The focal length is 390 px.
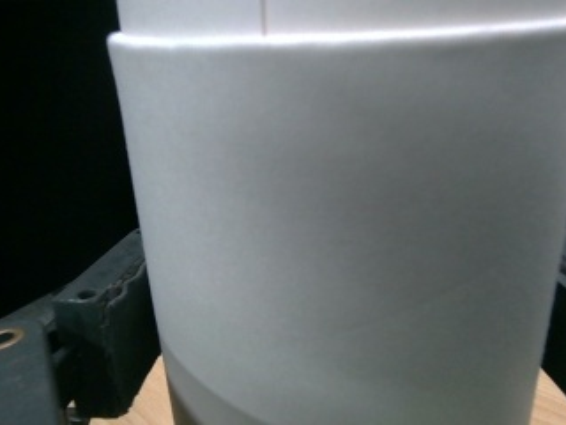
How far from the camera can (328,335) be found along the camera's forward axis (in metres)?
0.05

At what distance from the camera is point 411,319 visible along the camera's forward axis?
0.05m

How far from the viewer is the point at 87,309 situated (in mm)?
66

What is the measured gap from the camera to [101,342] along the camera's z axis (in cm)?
6.8

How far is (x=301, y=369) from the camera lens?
55 millimetres

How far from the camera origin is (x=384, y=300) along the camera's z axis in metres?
0.05

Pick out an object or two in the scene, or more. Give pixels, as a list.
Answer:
- white cup wall [356,220]

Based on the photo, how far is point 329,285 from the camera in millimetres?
50

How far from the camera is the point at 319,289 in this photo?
51 millimetres

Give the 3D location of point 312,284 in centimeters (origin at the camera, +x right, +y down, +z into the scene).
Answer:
(0.4, 0.9, 5.1)

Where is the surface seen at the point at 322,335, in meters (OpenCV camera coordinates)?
(0.006, 0.017, 0.053)
